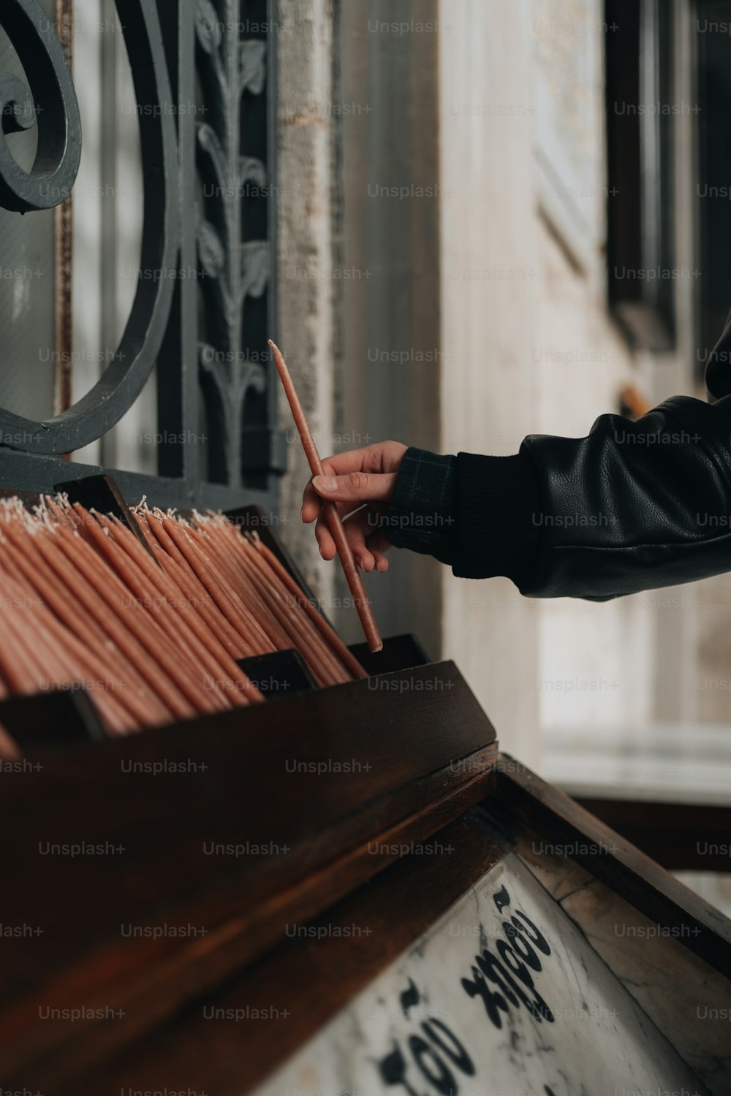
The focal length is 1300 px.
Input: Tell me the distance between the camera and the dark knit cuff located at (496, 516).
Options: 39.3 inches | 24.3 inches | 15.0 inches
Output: 39.3 inches
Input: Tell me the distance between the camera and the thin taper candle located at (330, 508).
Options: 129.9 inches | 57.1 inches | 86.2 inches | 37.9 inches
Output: 37.9 inches
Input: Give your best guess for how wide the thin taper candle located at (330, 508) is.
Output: 0.4 inches
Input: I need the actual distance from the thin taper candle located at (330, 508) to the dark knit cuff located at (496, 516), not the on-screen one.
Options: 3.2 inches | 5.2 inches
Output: 5.2 inches
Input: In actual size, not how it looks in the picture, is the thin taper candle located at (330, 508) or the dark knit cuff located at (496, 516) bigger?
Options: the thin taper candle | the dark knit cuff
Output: the thin taper candle
